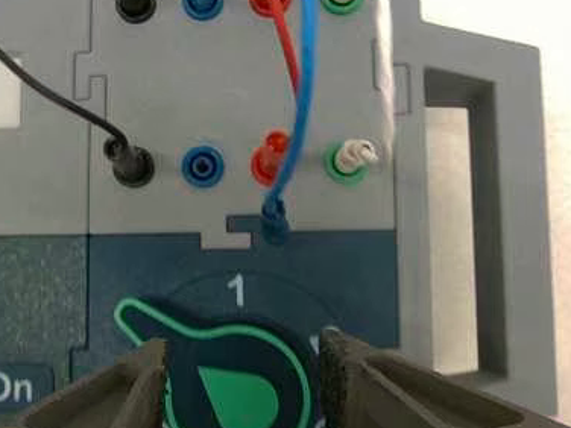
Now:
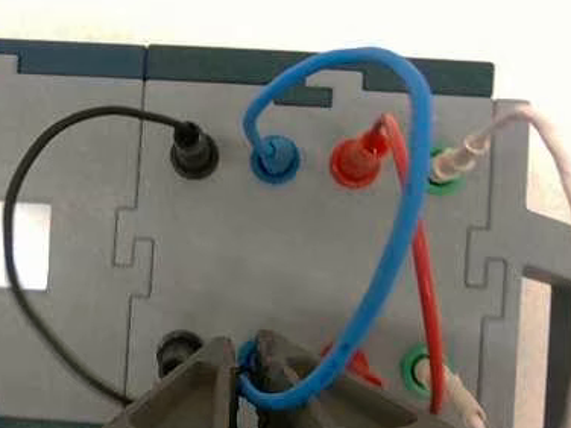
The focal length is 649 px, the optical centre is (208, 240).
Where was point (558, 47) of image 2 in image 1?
out of view
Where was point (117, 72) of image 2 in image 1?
out of view
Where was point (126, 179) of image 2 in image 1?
[81, 30]
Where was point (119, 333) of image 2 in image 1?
[81, 156]
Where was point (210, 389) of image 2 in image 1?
on the gripper
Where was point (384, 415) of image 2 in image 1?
on the gripper
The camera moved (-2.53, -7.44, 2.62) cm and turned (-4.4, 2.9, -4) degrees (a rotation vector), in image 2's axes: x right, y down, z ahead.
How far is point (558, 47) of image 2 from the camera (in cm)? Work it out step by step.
Same point in image 1: out of view, so can't triangulate
Depth ≈ 25.2 cm
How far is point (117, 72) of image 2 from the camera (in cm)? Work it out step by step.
Same point in image 1: out of view, so can't triangulate
Depth ≈ 18.6 cm
